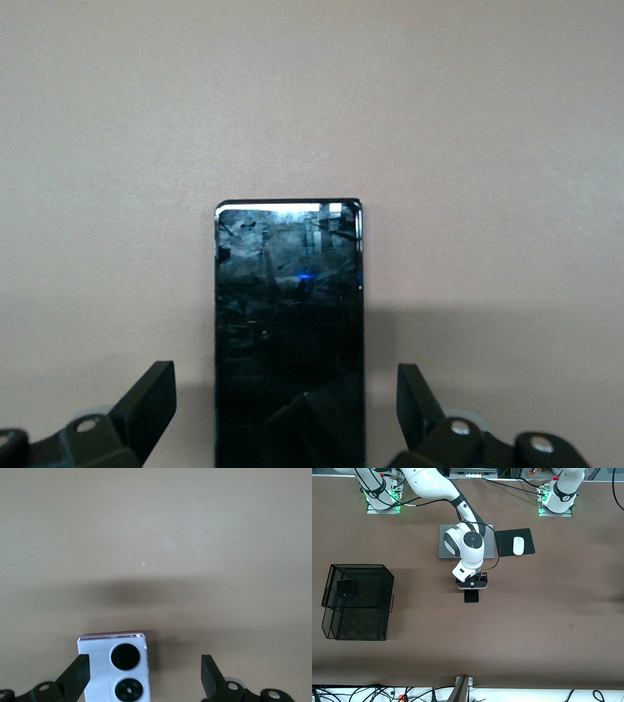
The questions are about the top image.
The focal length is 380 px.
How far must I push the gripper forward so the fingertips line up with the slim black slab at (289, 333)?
1.8cm.
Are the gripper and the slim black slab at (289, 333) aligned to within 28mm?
Yes.
